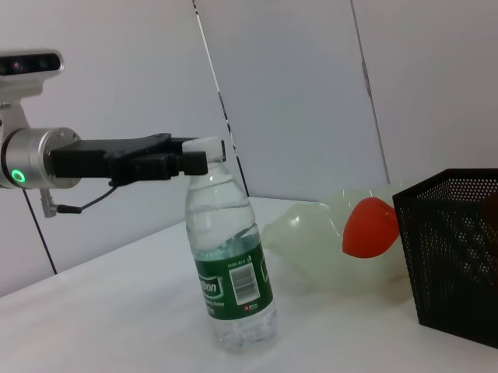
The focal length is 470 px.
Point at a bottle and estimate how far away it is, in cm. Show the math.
Pixel: (222, 228)
Edge pixels: (199, 139), (251, 345)
Span in the image = √((251 - 199)² + (345 - 139)²) = 212 px
Actual span ≈ 17.4 cm
Distance from the camera = focal length × actual span / span in the image = 470 × 17.4 / 212 = 38.6 cm
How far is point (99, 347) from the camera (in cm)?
50.4
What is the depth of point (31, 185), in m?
0.391
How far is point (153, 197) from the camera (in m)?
0.933
